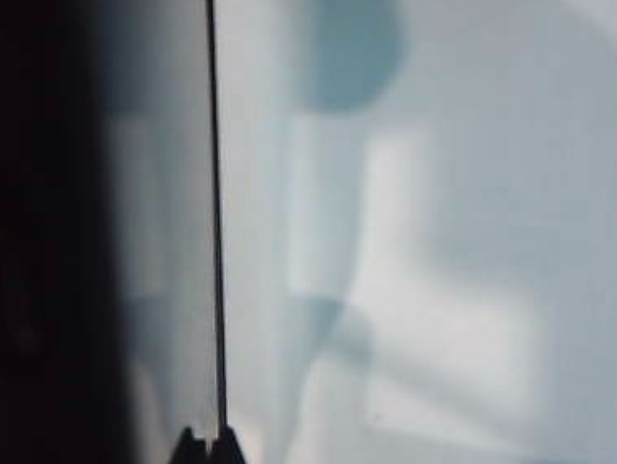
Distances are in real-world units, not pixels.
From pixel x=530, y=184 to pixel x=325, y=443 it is 8.0 centimetres.
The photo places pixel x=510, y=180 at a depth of 12.1 centimetres.
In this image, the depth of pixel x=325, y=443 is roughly 17.1 centimetres.
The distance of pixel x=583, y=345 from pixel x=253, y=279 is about 6.1 centimetres.
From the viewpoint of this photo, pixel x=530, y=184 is 12.0 centimetres away.
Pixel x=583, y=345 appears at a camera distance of 13.4 centimetres.
